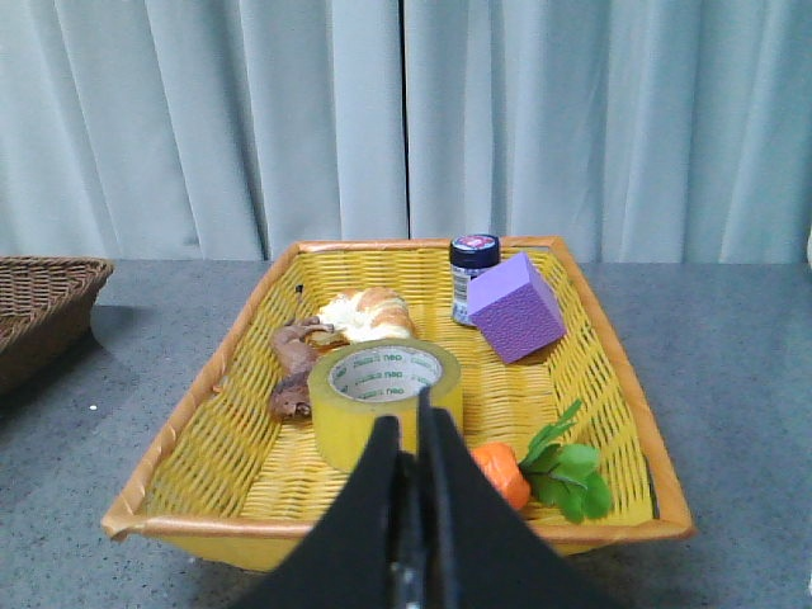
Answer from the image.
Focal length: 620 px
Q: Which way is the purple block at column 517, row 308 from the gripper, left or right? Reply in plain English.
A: Compared with the jaws, the purple block at column 517, row 308 is off to the right.
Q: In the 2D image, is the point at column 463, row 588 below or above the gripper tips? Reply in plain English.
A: The point at column 463, row 588 appears below the gripper tips in the 2D image.
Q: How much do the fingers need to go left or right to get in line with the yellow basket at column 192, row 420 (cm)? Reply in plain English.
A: Measured sideways from the fingers, the position of the yellow basket at column 192, row 420 is 13.7 cm left.
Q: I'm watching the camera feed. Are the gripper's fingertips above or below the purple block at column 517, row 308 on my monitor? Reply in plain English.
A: The gripper's fingertips appear below the purple block at column 517, row 308 in the image.
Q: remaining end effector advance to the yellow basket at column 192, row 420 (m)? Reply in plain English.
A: Ignoring sideways offset, the yellow basket at column 192, row 420 is ahead of the fingertips along the gripper's axis by 0.244 m.
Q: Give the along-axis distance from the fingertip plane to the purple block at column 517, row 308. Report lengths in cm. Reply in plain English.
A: Looking down the gripper's axis, the fingertips are behind the purple block at column 517, row 308 by 37.6 cm.
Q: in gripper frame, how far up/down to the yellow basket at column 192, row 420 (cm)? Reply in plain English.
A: The gripper's vertical error to the yellow basket at column 192, row 420, expressed in its own frame, is 14.6 cm down.
